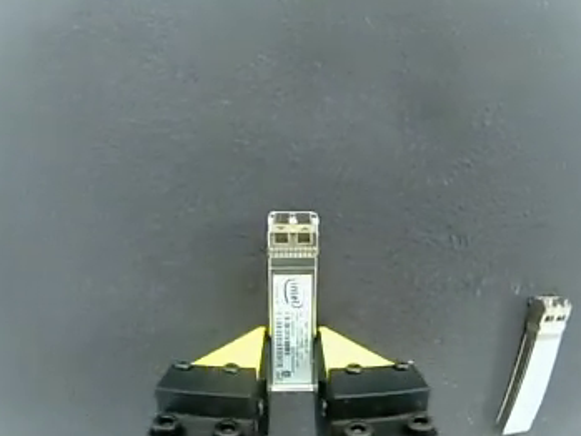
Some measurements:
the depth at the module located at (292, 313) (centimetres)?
9.7

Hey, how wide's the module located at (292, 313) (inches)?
0.5

